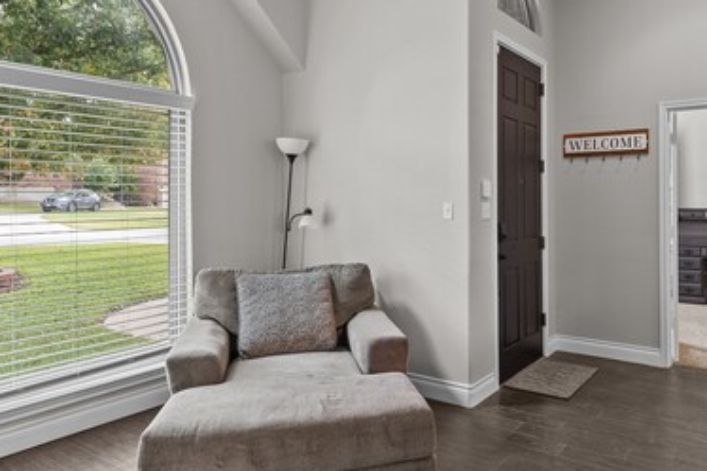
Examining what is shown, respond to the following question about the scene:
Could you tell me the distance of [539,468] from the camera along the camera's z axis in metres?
2.53

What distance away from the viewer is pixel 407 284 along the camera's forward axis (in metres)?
3.53

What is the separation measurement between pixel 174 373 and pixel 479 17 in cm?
257

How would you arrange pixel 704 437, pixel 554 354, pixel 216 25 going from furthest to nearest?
pixel 554 354, pixel 216 25, pixel 704 437

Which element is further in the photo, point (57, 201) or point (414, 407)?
point (57, 201)

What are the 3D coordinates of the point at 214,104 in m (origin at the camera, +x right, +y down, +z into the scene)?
(-0.91, -0.87, 3.64)

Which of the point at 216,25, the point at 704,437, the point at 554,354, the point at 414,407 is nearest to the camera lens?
the point at 414,407

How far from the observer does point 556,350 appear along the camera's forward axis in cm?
436

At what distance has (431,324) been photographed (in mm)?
3412

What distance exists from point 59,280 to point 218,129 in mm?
1296

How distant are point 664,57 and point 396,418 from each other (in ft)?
10.9

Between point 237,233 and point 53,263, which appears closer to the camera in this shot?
point 53,263

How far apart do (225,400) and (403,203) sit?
1719mm

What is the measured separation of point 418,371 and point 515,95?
2002mm

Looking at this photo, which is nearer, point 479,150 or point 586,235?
point 479,150

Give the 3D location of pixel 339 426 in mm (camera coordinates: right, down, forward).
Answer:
(-43, 697, 2081)

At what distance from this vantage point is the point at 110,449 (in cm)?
292

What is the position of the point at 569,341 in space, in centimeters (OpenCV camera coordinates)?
(175, 84, 433)

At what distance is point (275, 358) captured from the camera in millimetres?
2923

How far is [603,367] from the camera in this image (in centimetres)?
392

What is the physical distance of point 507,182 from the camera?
3.67m

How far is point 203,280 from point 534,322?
2.44 m

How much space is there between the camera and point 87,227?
321 cm
